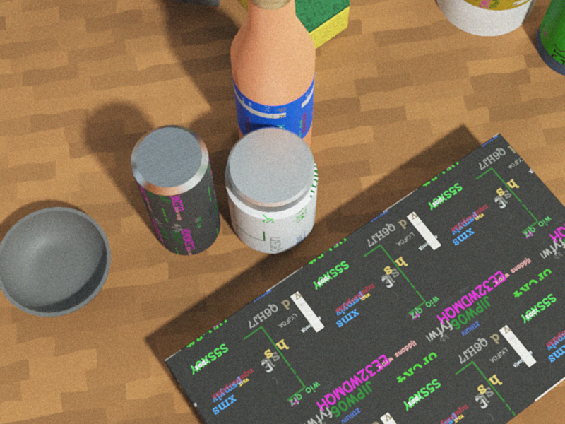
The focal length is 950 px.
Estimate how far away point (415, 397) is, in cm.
66.9
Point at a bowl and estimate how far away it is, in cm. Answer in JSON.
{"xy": [54, 261], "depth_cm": 75.7}
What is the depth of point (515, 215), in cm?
71.8
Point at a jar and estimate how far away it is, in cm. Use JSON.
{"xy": [271, 189], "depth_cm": 67.4}
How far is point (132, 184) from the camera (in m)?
0.785
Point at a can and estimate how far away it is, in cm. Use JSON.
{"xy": [177, 188], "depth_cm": 64.0}
